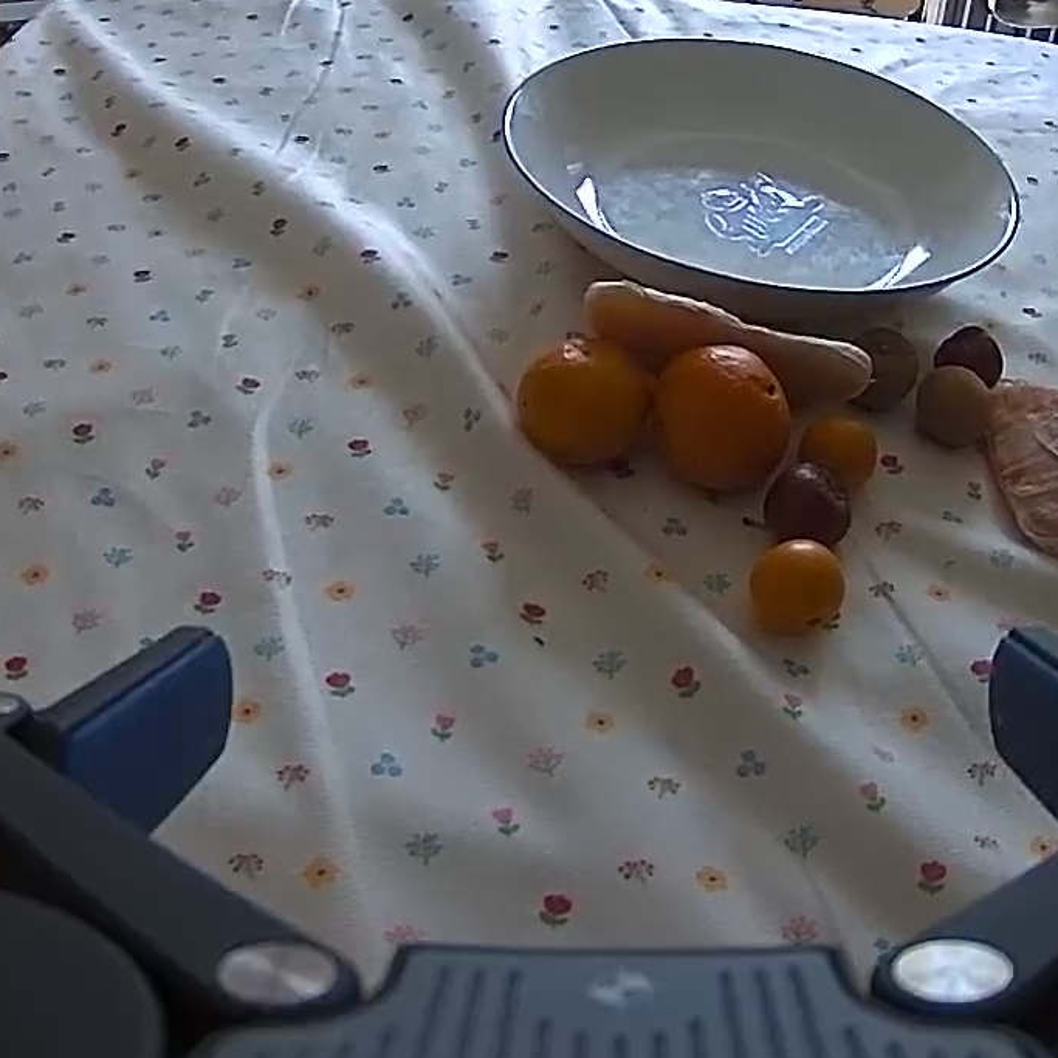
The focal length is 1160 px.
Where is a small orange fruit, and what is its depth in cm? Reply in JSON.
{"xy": [719, 401], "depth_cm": 33.2}
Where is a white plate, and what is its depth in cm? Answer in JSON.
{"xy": [753, 178], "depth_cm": 49.2}
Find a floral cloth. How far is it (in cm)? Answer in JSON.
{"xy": [177, 332], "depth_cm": 37.7}
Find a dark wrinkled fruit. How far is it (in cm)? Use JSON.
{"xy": [804, 501], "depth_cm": 32.2}
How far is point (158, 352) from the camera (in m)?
0.368
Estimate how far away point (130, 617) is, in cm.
28.6
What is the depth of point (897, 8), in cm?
256.7
